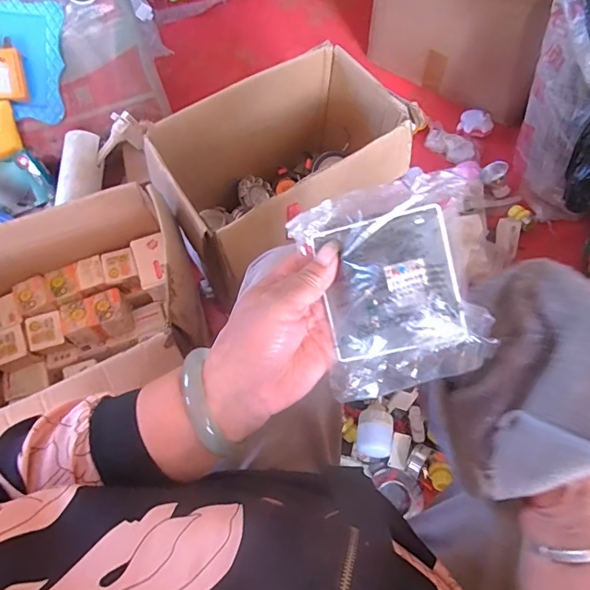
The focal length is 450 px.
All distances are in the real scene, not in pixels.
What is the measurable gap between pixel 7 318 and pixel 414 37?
39.78 inches

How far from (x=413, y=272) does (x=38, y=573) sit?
24.0 cm

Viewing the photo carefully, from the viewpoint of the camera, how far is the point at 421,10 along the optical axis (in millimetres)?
971

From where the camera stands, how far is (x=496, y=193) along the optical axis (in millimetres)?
1005

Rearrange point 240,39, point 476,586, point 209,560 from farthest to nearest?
point 240,39 → point 476,586 → point 209,560

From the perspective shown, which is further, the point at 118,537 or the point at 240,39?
the point at 240,39

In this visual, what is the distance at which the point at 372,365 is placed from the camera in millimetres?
300

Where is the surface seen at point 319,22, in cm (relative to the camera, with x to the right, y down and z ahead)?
(6.9, -76.2, 127.1)

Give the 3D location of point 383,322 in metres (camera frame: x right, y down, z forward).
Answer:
(0.056, 0.018, 0.291)

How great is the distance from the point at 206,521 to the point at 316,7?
140.5 cm

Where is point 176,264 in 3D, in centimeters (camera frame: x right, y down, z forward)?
(-15.4, -3.9, 58.8)

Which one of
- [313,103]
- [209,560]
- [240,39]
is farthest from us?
[240,39]

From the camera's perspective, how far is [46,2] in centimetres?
88.8

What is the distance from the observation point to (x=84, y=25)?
2.955 ft

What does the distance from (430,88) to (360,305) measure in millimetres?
1033

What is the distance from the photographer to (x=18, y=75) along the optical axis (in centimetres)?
86.8

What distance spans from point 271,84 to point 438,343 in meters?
0.605

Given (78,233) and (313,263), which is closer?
(313,263)

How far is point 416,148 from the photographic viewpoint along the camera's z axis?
1064mm

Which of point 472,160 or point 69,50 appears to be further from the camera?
point 472,160

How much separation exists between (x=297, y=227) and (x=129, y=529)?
0.654 ft

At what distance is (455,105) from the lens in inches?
44.88

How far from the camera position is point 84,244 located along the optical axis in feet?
2.288
